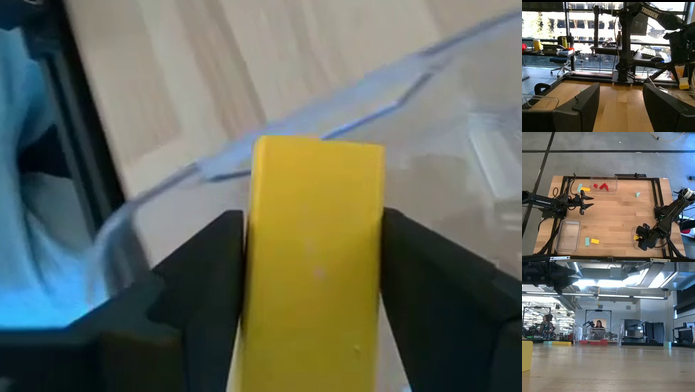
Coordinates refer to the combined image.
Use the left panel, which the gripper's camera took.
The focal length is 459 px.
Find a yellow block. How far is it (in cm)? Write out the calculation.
Pixel: (313, 261)
Edges: (247, 270), (380, 277)
Size in the image = √((380 - 247)² + (277 - 270)²) = 133 px
Actual size ≈ 2.7 cm
Depth = focal length × actual size / size in the image = 459 × 2.7 / 133 = 9.3 cm
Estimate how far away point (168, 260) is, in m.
0.077
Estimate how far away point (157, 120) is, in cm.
25.4
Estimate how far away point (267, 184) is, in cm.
9.3
